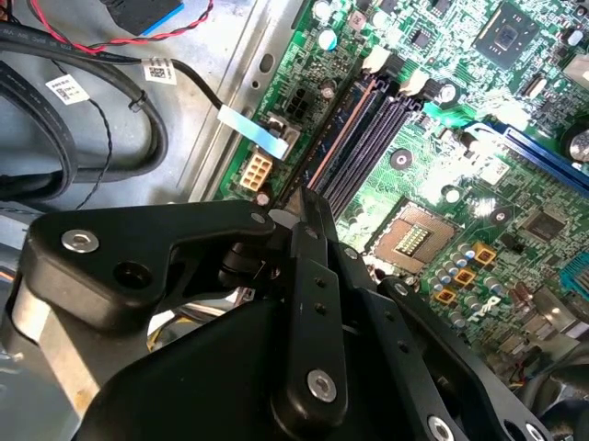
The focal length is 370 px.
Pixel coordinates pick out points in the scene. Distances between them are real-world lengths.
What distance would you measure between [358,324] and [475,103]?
14.7cm

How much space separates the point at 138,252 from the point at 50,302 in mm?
17

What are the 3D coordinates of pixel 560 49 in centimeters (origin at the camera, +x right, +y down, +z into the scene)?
(12.7, -8.2, 17.2)

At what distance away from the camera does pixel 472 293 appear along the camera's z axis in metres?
0.249

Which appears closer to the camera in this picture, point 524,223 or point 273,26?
point 273,26

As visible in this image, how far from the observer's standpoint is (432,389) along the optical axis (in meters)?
0.072

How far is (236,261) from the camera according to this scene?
10.6 centimetres

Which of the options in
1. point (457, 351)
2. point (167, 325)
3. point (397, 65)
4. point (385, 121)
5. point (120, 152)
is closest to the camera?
point (457, 351)

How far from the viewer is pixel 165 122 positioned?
0.198 meters

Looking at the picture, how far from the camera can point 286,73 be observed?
6.85 inches

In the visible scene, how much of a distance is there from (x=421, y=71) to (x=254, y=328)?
0.503 ft

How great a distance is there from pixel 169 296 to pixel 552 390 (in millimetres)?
231

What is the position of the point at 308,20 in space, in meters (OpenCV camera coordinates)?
(0.007, -0.090, 0.164)

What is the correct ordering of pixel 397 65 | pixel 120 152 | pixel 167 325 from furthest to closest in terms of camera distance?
1. pixel 167 325
2. pixel 120 152
3. pixel 397 65

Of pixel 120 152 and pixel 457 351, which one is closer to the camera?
pixel 457 351

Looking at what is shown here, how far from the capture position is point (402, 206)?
0.689 feet

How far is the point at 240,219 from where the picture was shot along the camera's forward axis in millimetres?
106

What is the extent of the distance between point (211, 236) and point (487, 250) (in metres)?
0.189

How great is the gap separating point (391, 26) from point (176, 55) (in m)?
0.105

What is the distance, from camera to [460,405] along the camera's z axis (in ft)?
0.289

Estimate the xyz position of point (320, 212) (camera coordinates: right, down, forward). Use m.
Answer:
(0.011, -0.003, 0.143)

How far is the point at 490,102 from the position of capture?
0.603ft

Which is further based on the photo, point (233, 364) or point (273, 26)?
point (273, 26)
